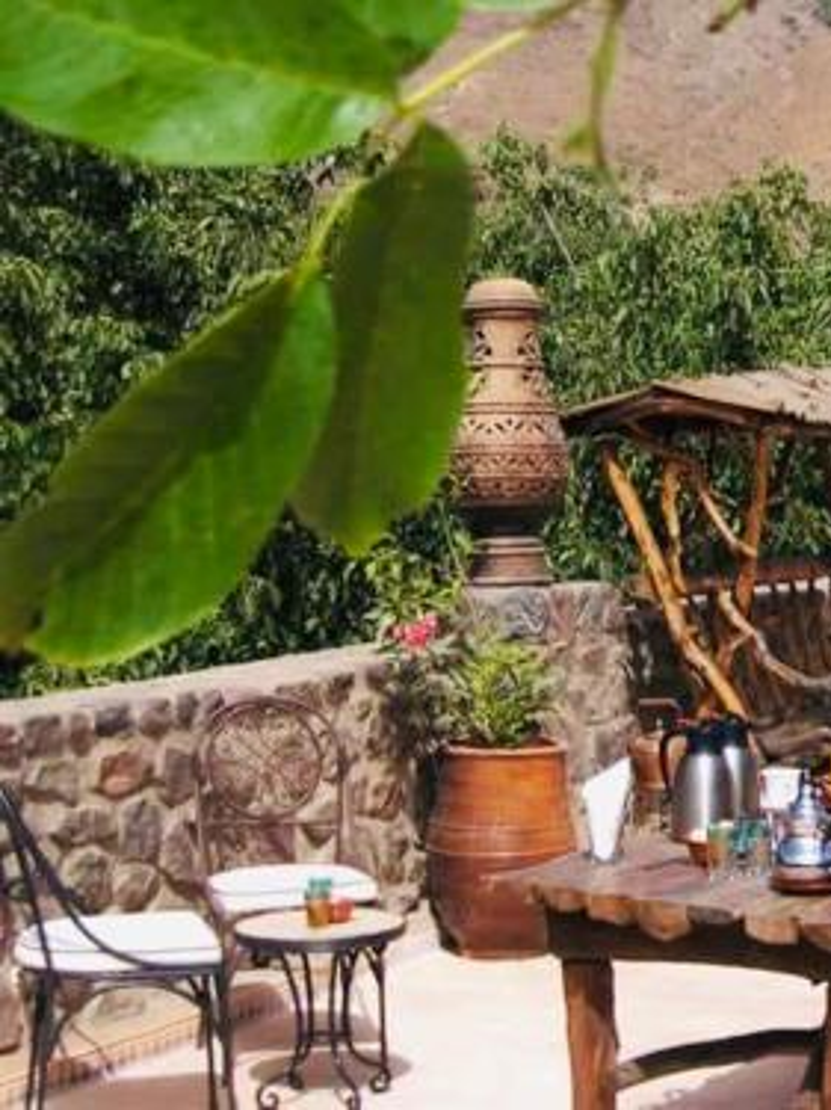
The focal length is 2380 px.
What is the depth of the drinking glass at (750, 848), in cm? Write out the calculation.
Opposite edges: (752, 816), (752, 874)
True size across the view ≈ 10.8 cm
Size in pixels = 874 − 816 = 58 px
Distance from the camera = focal length × true size / size in pixels = 2380 × 10.8 / 58 = 443.2 cm
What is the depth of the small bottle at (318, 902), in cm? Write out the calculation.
Opposite edges: (318, 877), (318, 927)
True size across the view ≈ 10.6 cm
Size in pixels = 927 − 877 = 50 px
Distance from the camera = focal length × true size / size in pixels = 2380 × 10.6 / 50 = 504.6 cm
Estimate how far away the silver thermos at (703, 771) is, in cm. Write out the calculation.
Opposite edges: (703, 718), (703, 839)
True size across the view ≈ 23.7 cm
Size in pixels = 839 − 718 = 121 px
Distance from the camera = focal length × true size / size in pixels = 2380 × 23.7 / 121 = 466.2 cm
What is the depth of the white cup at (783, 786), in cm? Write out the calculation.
Opposite edges: (779, 764), (779, 812)
True size across the view ≈ 9.6 cm
Size in pixels = 812 − 764 = 48 px
Distance from the camera = focal length × true size / size in pixels = 2380 × 9.6 / 48 = 476.0 cm
